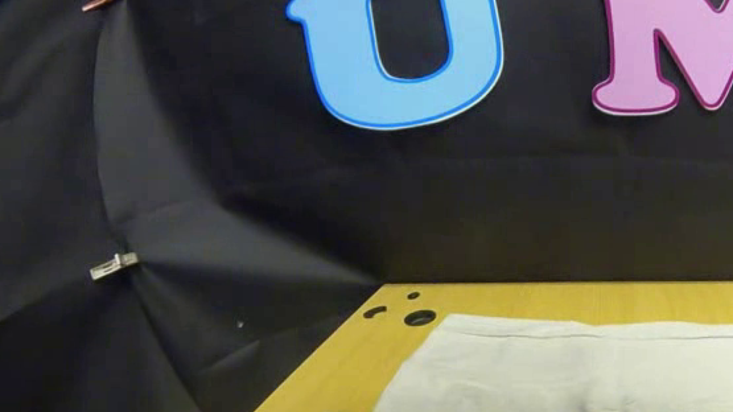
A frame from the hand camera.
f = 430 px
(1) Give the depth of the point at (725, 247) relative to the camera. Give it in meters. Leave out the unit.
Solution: 0.477
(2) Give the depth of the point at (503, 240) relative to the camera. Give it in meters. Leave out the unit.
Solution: 0.660
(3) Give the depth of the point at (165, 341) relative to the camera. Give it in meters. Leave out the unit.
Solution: 0.771
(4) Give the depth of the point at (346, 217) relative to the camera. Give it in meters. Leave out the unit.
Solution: 0.765
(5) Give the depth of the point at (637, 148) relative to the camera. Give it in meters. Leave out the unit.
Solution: 0.487
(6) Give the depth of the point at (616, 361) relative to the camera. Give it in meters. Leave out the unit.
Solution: 0.406
